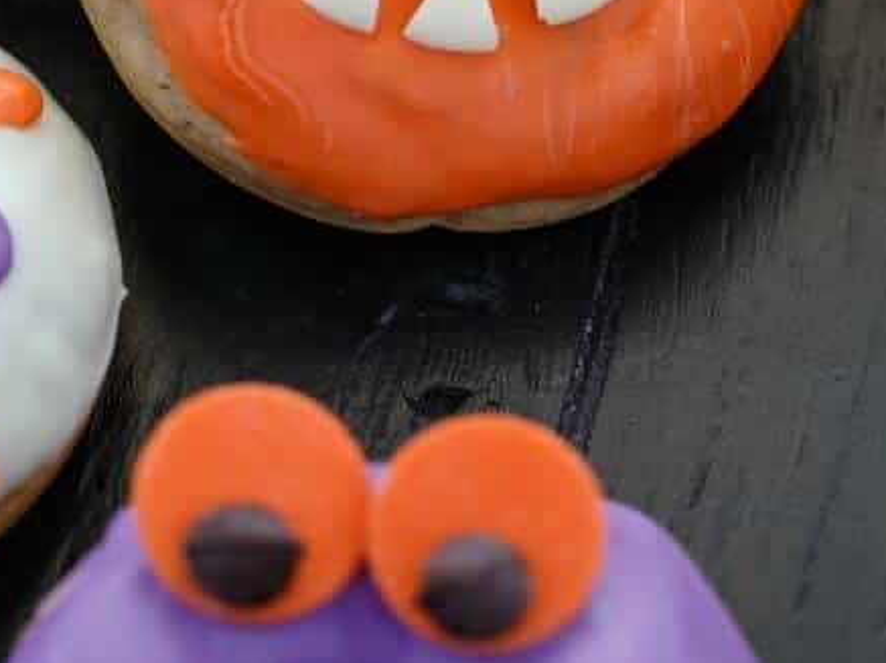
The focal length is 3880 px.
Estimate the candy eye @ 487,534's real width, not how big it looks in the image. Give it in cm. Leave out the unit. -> 2
